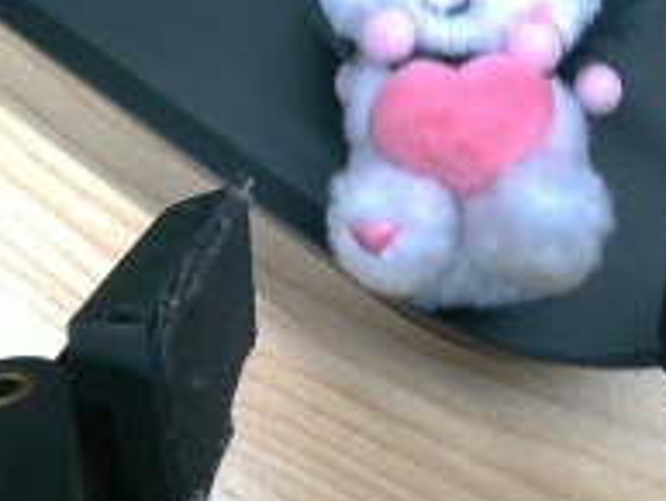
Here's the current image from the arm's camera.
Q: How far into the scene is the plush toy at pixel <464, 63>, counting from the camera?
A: ~5.4 in
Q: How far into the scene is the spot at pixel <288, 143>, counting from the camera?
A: ~7.0 in
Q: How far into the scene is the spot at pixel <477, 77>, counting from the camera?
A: ~5.2 in
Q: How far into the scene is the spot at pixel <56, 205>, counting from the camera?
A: ~7.0 in
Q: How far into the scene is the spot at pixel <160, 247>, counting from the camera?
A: ~3.4 in
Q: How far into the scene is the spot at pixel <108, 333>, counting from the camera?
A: ~2.8 in
